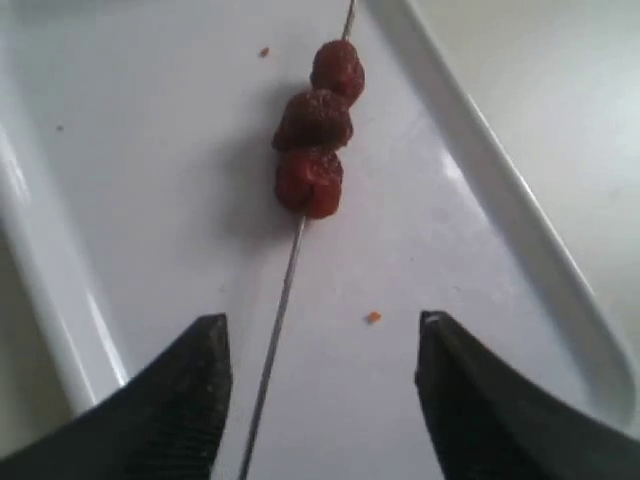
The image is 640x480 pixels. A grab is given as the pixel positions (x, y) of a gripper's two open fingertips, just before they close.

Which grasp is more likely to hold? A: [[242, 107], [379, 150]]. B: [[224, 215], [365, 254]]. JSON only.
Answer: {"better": "A", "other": "slips"}

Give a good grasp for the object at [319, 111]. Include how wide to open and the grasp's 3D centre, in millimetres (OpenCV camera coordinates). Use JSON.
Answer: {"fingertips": [[254, 113], [367, 152]], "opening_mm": 49, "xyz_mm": [-3, -34, 199]}

